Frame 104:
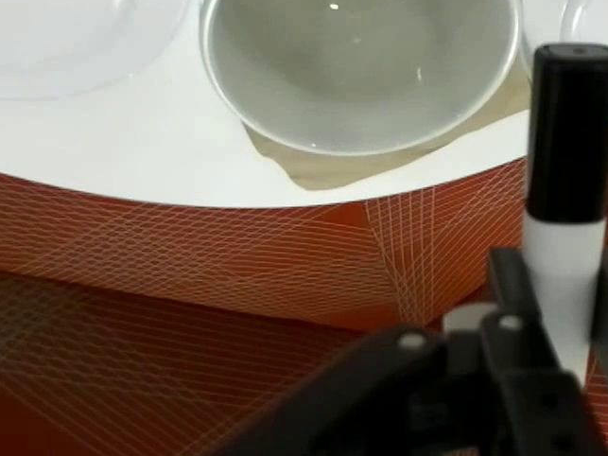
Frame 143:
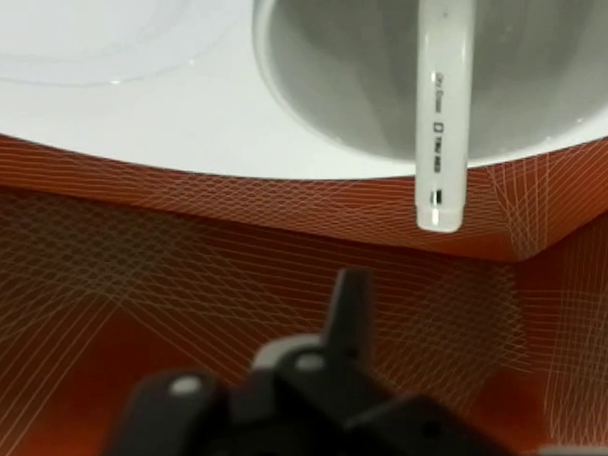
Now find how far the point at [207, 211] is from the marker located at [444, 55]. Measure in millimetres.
939 mm
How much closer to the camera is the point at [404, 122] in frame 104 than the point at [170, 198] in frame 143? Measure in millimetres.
762 mm
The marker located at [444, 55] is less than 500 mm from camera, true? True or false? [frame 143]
True
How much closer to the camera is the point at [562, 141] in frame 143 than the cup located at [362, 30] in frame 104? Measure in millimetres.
99 mm
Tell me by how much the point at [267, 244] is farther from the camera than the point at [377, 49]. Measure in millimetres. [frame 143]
894 mm
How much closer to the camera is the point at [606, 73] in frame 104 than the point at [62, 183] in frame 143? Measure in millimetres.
893 mm
